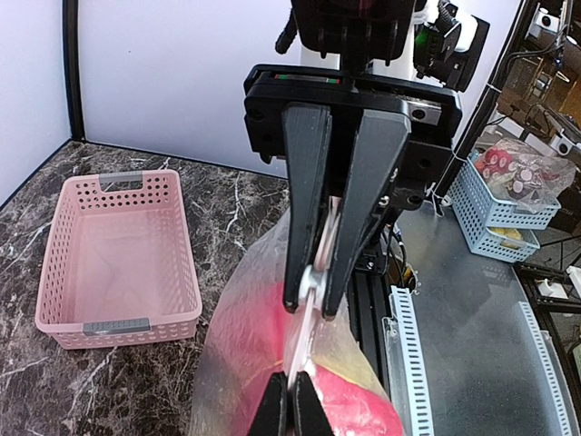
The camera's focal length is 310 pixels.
Between the table stand blue bins @ (508, 204) and the zipper @ (300, 338), the one lying at greater depth is the table stand blue bins.
Pixel (338, 364) and the pink basket @ (118, 263) differ in depth, and the closer of them is pixel (338, 364).
The camera depth at pixel (28, 189) is 51.1 centimeters.
For pixel (36, 322) versus pixel (165, 153), closer to the camera is pixel (36, 322).
Between pixel (526, 291) and pixel (176, 396), the one more in the foreground is pixel (176, 396).
The zipper @ (300, 338) and the pink basket @ (118, 263) sit about 44.5 centimeters from each other.
The camera is separated from pixel (369, 313) by 48.0 centimeters.
In the real scene, pixel (526, 291) and the table stand blue bins @ (508, 204) are separated by 24.6 centimeters, point to point.
